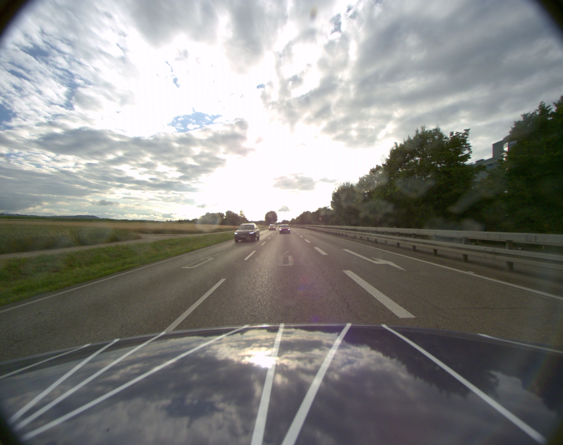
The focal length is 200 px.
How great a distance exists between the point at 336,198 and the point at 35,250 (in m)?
55.8

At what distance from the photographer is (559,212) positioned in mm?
12977

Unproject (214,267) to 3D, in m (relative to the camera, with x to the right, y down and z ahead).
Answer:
(-2.71, 1.69, 7.88)

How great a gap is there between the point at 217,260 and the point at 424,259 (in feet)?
29.0

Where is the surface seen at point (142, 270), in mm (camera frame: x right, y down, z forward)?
(-5444, 1773, 7701)

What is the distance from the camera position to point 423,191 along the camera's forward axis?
2205cm

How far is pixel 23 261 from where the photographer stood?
8.02 metres

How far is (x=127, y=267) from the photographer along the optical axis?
8206 millimetres

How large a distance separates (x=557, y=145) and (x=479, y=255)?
556 inches

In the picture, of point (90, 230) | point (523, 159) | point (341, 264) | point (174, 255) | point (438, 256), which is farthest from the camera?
point (90, 230)

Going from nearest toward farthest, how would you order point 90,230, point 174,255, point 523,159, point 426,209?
point 174,255
point 523,159
point 90,230
point 426,209

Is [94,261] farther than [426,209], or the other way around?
[426,209]

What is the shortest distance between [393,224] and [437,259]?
28.7 metres

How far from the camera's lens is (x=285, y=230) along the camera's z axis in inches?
1230

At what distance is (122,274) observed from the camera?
7.18m

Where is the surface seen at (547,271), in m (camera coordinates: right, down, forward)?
(5.75, 1.03, 4.30)

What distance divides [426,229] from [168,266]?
97.0 feet

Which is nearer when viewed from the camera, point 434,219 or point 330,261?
point 330,261

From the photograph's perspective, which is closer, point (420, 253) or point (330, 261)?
point (330, 261)

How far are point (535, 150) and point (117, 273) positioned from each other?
26381 millimetres

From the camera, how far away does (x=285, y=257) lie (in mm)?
9747

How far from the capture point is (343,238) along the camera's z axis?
18.5 metres

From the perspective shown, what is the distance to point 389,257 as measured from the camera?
359 inches
